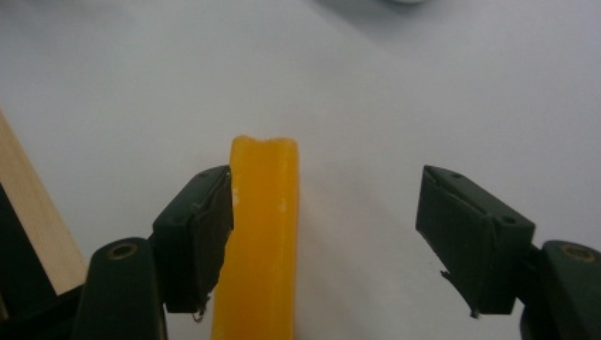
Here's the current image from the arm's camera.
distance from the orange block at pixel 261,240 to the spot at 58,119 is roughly 196 millimeters
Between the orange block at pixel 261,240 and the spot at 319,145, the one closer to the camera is the orange block at pixel 261,240.
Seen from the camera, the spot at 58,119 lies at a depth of 213 millimeters.
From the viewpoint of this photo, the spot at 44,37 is 236 millimeters away.
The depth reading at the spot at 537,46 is 224 millimeters.
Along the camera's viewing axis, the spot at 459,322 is 167 millimeters out.
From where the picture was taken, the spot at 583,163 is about 195 millimeters away.
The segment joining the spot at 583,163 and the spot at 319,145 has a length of 168 millimeters.
